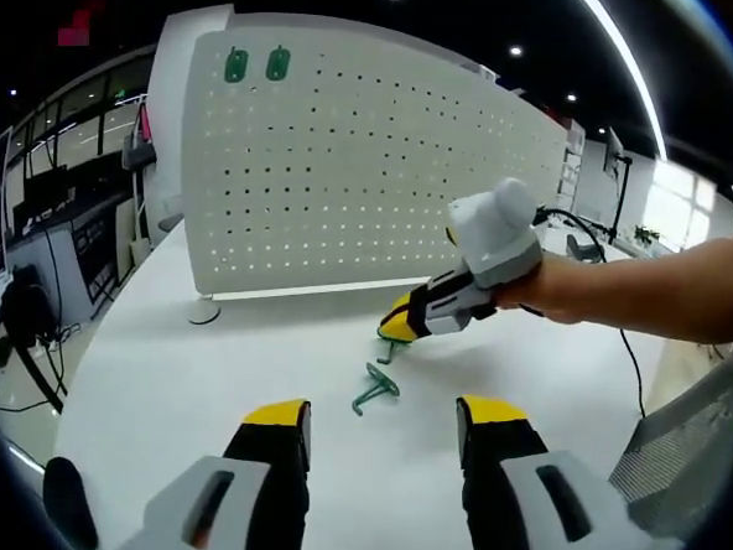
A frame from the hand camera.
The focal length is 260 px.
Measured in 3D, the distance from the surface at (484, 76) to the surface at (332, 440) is 3.29 m.
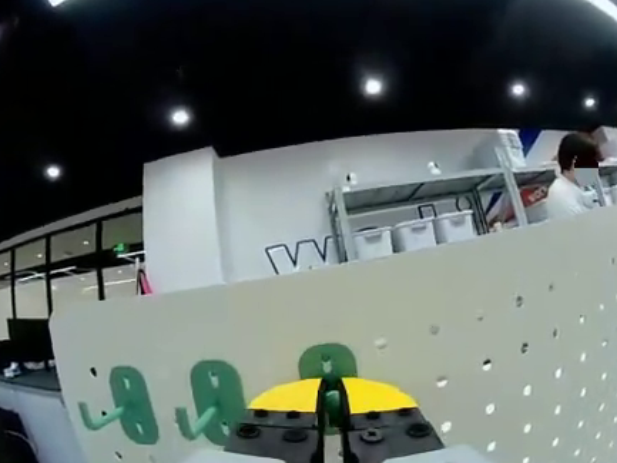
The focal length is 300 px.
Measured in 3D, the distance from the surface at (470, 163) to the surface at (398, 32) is 1.59 m.
